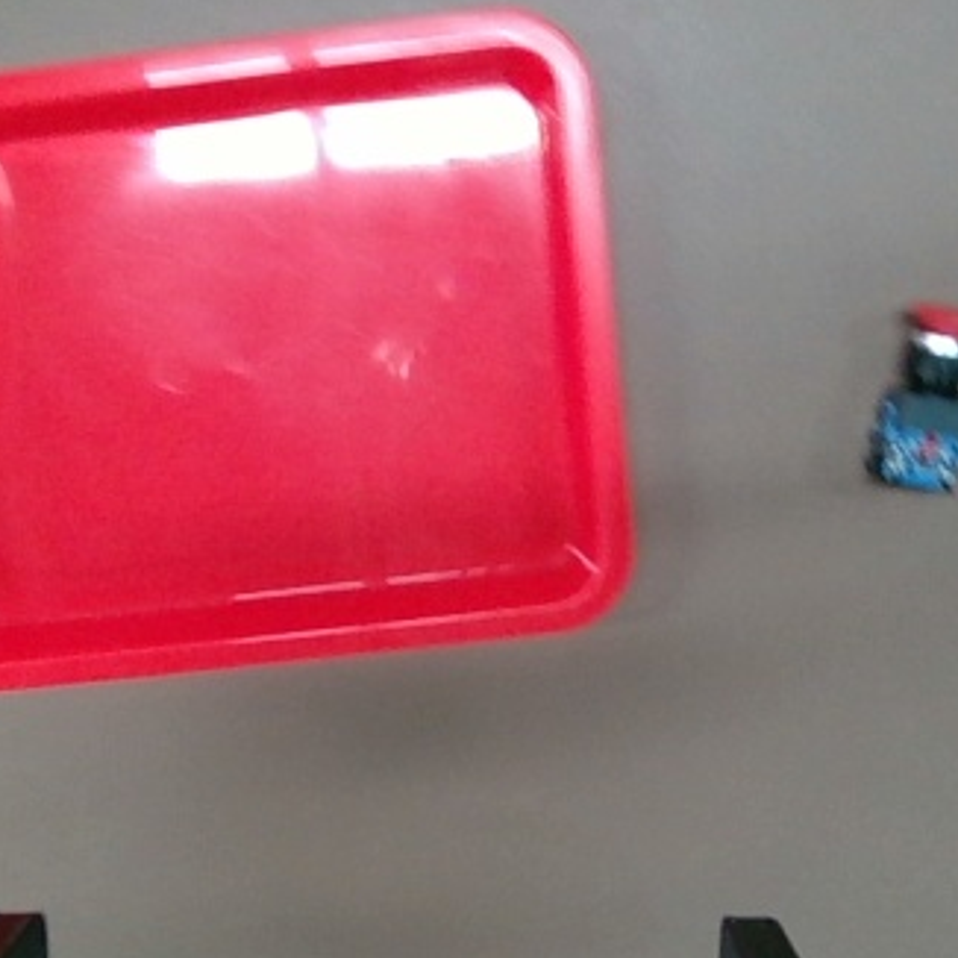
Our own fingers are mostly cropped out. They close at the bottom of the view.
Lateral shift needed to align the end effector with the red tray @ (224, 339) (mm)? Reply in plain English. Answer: Laterally, the red tray @ (224, 339) lies away from the gripper tips by 96 millimetres to the left.
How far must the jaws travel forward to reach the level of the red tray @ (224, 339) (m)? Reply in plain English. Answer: The fingertips would come level with the red tray @ (224, 339) after a forward move of 0.360 metres.
